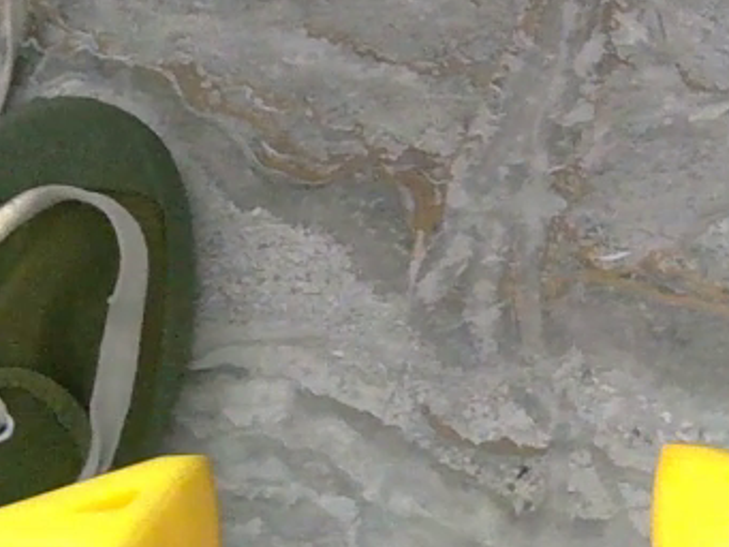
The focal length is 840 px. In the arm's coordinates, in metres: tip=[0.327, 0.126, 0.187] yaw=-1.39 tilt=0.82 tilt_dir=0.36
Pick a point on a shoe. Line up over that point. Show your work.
Shoe: at (30, 351)
Going straight down, the gripper lands at: (541, 491)
Error right in the image ≈ -0.137 m
Error up in the image ≈ 0.039 m
Image right, in the arm's axes = (cos(yaw), sin(yaw)) = (cos(-1.39), sin(-1.39)) = (0.180, -0.984)
Image up, in the arm's axes = (-sin(yaw), cos(yaw)) = (0.984, 0.180)
Move = error right × image right + error up × image up = -0.137 × (0.180, -0.984) + 0.039 × (0.984, 0.180) = (0.014, 0.142) m
New position = tip + move = (0.327, 0.126) + (0.014, 0.142) = (0.341, 0.268) m
Distance to move = √(0.014² + 0.142²) = 0.143 m
Lined up before the move (within 0.02 m)? 0.143 ≥ 0.02, so no
